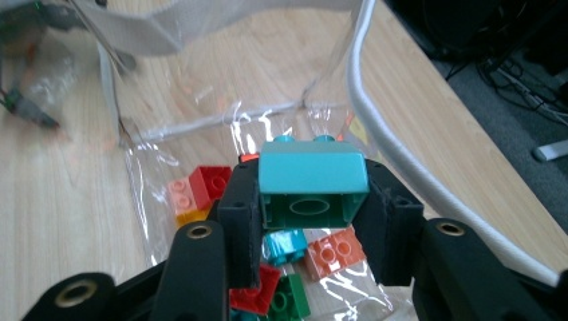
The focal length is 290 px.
distance camera to pixel (452, 202): 0.073 metres
pixel (414, 145) camera depth: 0.353 metres
deeper of pixel (511, 35) and pixel (307, 64): Pixel (511, 35)
line length pixel (38, 159) to pixel (511, 35): 1.977 metres
pixel (38, 159) or pixel (130, 78) in front: Pixel (38, 159)
distance from camera to pixel (402, 141): 0.352 metres
